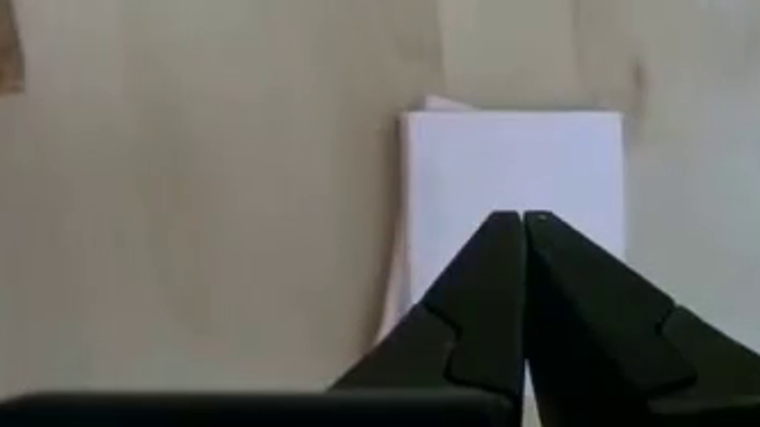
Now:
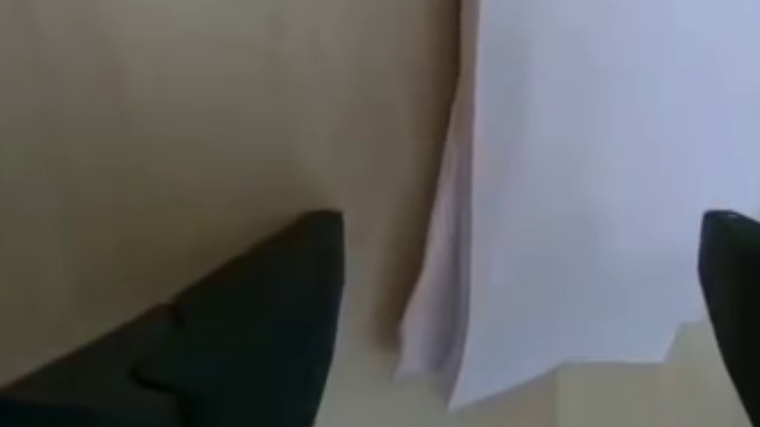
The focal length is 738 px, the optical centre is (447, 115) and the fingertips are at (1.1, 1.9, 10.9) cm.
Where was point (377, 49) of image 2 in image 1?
[349, 187]
